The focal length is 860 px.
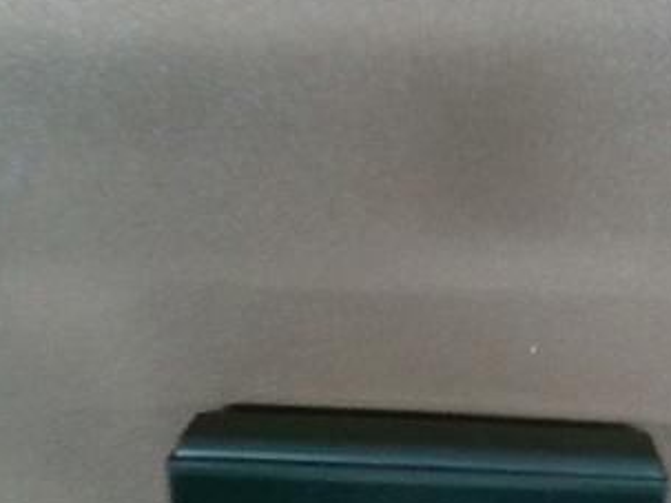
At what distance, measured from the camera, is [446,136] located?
0.417 feet

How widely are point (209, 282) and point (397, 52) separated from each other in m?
0.046

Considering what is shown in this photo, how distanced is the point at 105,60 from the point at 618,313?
85 millimetres

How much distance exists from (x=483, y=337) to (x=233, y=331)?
40 millimetres

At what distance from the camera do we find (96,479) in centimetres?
15.0

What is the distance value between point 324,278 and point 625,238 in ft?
0.153

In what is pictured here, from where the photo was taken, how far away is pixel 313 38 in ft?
0.418

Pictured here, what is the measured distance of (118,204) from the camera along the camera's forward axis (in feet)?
0.453

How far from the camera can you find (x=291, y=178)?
13.3 centimetres

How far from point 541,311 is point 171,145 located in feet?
0.201

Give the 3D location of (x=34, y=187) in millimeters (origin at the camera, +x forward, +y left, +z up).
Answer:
(140, 45, 9)

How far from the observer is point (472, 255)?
5.14 inches

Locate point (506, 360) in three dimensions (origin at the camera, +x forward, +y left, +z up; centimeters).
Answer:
(13.3, -2.7, -1.7)

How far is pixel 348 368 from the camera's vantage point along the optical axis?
13.8 centimetres

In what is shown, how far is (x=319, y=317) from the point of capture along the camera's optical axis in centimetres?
13.7

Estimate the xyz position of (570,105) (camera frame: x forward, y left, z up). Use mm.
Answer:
(123, -34, 21)

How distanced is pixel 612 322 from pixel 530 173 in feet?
0.087

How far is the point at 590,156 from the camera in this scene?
0.124 m
